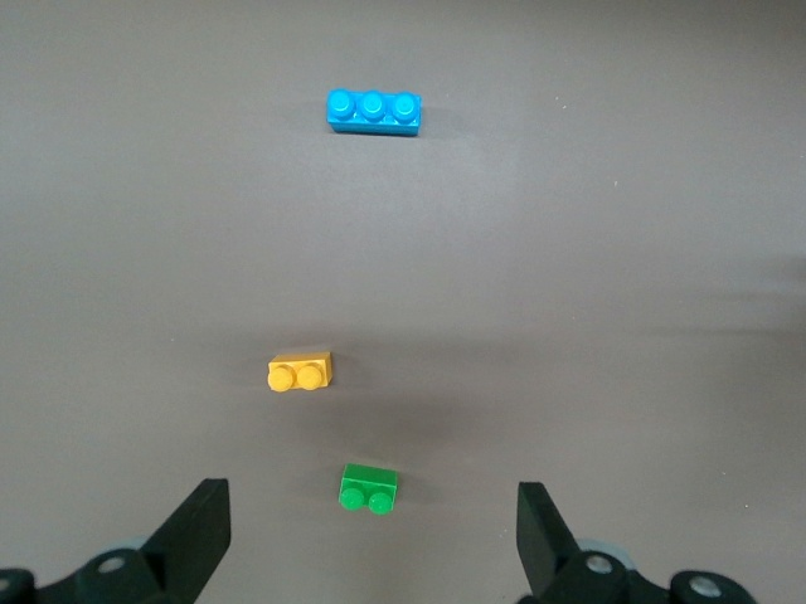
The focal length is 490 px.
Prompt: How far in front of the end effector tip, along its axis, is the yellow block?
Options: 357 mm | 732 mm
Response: 357 mm

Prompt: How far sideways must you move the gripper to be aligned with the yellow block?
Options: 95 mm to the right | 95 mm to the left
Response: 95 mm to the left

